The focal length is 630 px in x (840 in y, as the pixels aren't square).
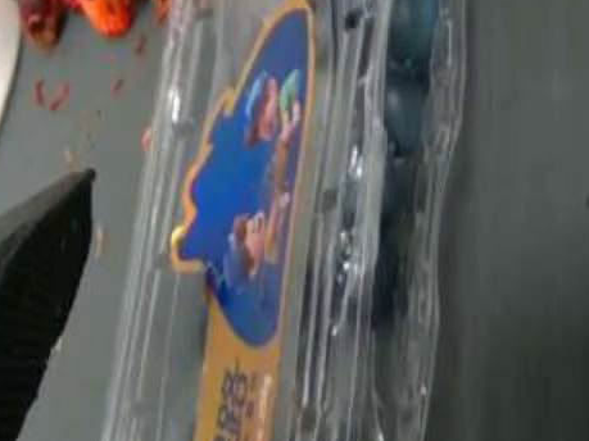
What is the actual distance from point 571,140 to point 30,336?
0.12 meters

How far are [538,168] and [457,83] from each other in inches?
1.34

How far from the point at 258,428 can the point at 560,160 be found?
8.7 centimetres

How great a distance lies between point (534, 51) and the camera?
0.540 feet

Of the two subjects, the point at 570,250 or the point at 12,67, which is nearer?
the point at 570,250

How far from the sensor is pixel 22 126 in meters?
0.41

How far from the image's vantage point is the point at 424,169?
0.18 meters

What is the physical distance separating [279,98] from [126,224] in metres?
0.14

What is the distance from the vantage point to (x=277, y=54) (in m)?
0.17

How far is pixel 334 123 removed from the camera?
0.15 m

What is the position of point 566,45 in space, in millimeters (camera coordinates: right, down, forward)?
(71, -34, 159)

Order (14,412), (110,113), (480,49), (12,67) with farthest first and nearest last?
(12,67), (110,113), (480,49), (14,412)

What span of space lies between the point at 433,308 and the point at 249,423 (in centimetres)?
5.3

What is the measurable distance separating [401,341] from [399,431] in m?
0.02

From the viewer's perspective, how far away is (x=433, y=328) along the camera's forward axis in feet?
0.54

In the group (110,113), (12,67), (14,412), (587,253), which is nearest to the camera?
(14,412)

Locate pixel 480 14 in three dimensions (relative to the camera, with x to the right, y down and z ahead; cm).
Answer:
(5.5, -4.5, 18.0)

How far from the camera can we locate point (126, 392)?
0.776 ft

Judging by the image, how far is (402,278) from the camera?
163 mm

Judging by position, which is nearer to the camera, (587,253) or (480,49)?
(587,253)

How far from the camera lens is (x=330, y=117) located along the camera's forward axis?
0.15 m

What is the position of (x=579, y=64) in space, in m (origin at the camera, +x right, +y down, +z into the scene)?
(0.072, -0.030, 0.155)
